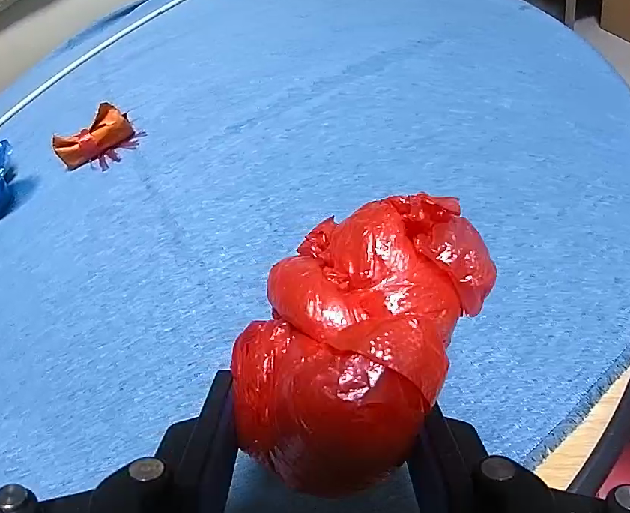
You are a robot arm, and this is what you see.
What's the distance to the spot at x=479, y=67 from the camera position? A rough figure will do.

Approx. 33 centimeters.

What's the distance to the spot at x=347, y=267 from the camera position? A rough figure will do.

Approx. 11 centimeters.

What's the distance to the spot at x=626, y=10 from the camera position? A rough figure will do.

Approx. 141 centimeters.

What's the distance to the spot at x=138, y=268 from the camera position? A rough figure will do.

Approx. 26 centimeters.

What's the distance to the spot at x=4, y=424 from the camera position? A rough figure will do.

Approx. 20 centimeters.

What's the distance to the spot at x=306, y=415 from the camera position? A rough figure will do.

Approx. 9 centimeters.

